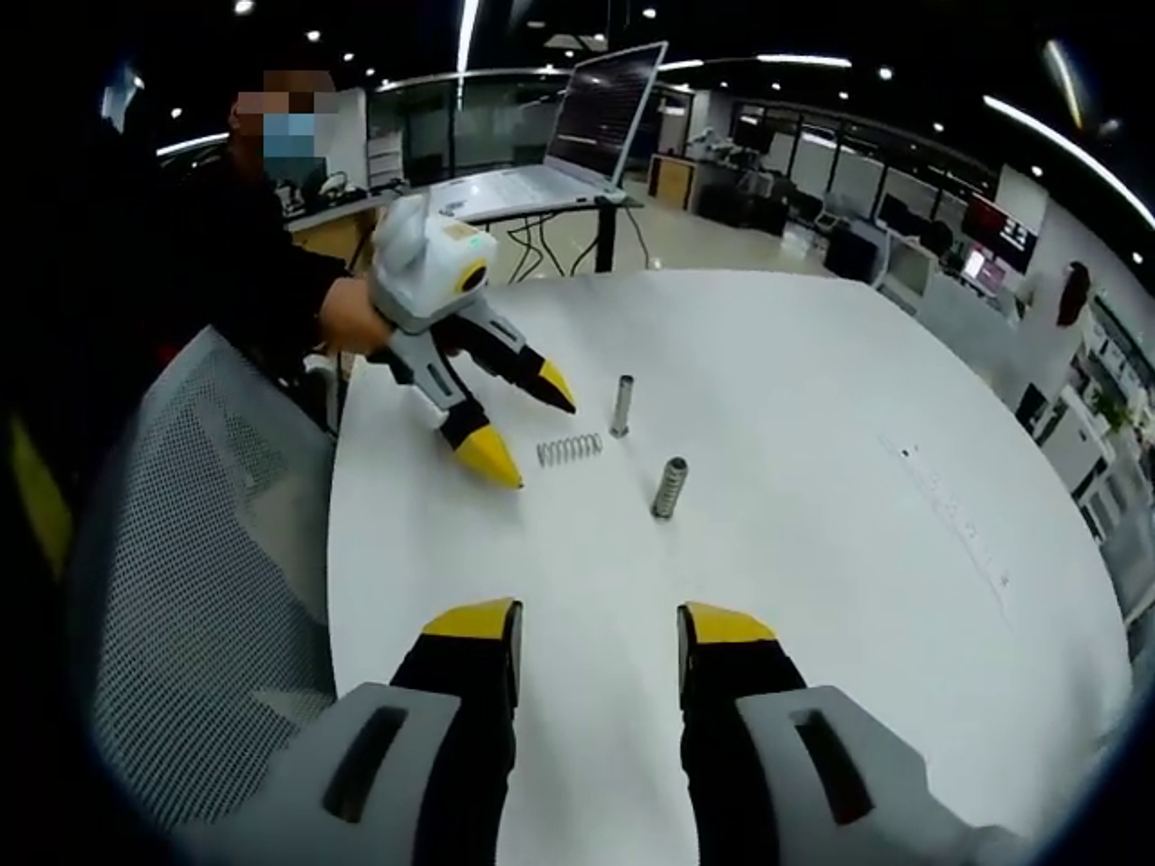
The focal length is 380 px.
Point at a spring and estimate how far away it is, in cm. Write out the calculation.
Position in the image: (583, 446)
Edges: (538, 456), (601, 442)
Size in the image = sqrt((601 - 538)^2 + (456 - 442)^2) = 65 px
Physical size: about 5.6 cm
Depth = focal length * physical size / size in the image = 380 * 5.6 / 65 = 32.7 cm
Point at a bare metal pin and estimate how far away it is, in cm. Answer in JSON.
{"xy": [619, 424], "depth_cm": 33.0}
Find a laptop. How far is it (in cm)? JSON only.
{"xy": [554, 188], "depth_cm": 47.1}
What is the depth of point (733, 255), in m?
3.15
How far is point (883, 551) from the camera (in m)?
0.26
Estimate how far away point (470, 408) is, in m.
0.24
